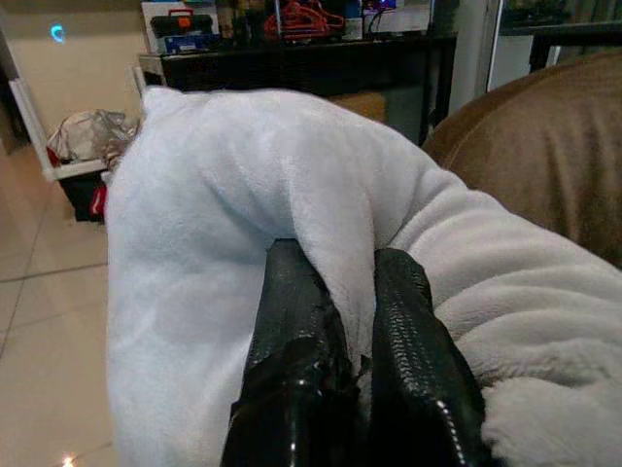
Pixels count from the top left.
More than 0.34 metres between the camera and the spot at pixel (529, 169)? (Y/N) Y
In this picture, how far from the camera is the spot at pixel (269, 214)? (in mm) 90 millimetres
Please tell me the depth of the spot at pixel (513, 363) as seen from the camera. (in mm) 70 millimetres
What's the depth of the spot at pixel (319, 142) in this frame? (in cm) 8.7 centimetres
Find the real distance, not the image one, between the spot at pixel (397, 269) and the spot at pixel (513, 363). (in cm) 2.6 centimetres
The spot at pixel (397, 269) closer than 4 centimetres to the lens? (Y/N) N
